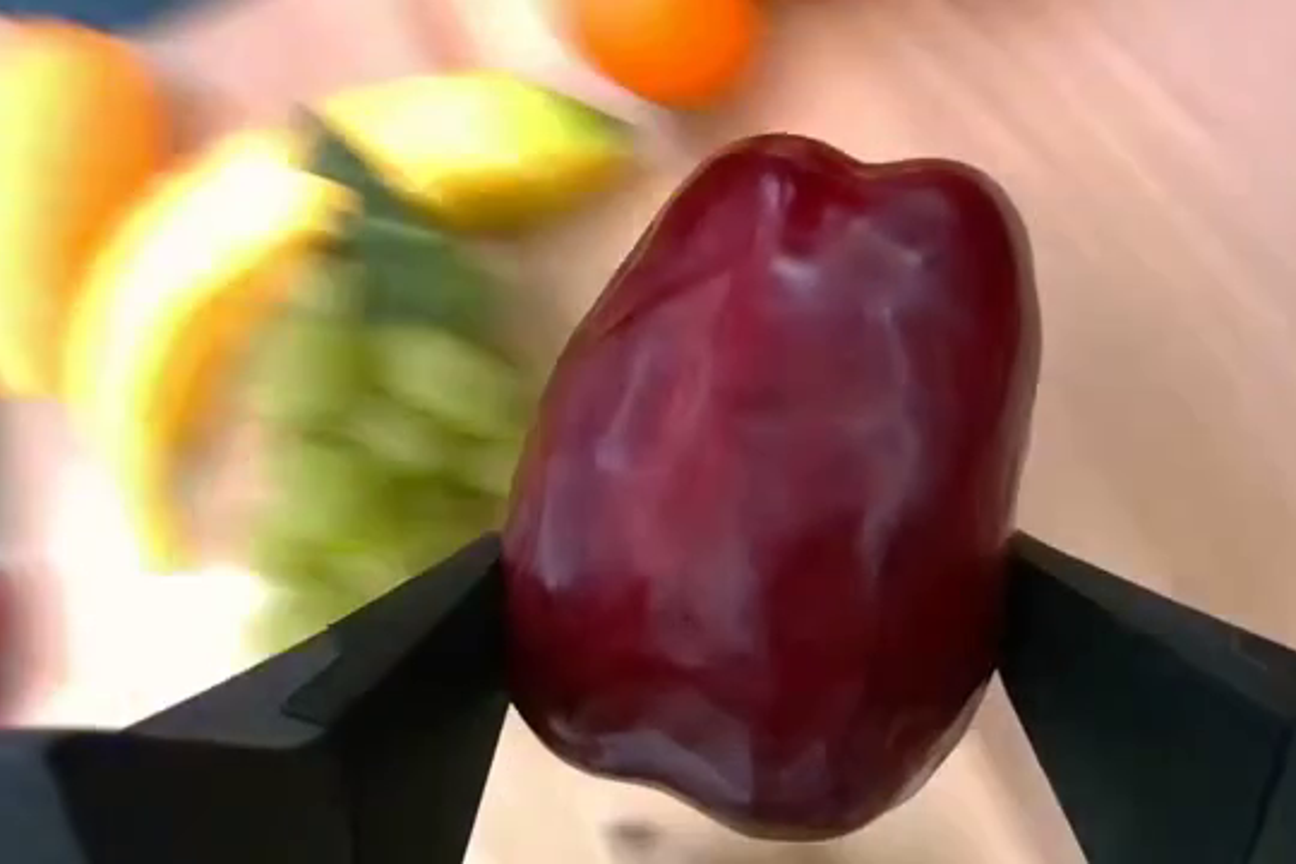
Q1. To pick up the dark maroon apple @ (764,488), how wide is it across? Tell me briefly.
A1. Looks like 5.3cm.

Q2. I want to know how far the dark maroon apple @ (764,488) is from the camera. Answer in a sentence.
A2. I'd estimate 7.4cm.

